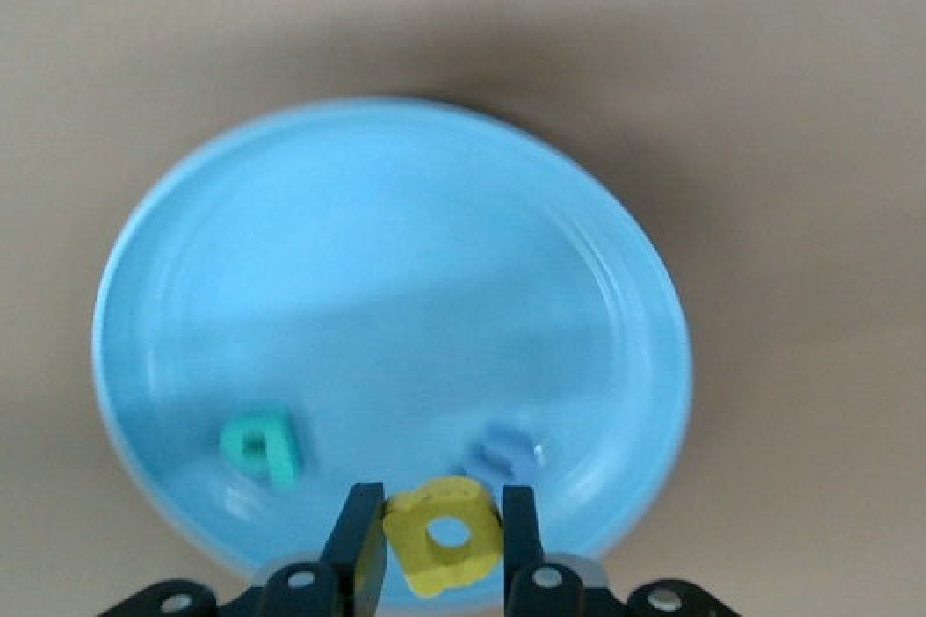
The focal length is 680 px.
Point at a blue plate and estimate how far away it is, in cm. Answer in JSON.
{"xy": [389, 278], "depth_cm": 22.9}
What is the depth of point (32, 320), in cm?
23.8
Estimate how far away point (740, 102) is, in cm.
20.9
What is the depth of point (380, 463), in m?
0.258
